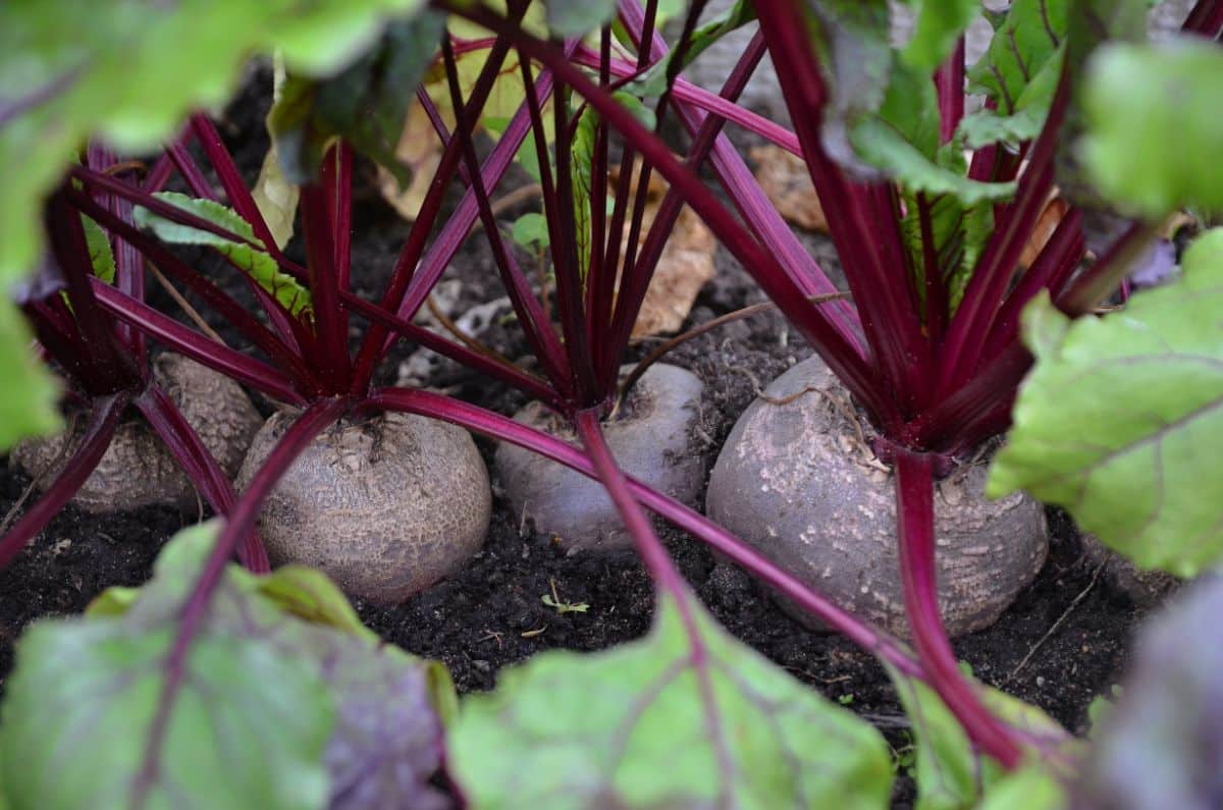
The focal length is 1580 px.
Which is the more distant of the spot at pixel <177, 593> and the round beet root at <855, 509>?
The round beet root at <855, 509>.
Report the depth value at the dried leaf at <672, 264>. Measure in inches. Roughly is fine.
Approximately 26 inches.
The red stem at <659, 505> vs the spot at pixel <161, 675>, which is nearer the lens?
The spot at pixel <161, 675>.
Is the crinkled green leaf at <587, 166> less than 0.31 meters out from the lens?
No.
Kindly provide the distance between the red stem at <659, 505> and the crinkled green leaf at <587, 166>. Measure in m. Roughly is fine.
Approximately 0.12 meters.
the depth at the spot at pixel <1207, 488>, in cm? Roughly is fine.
Approximately 40 centimeters.
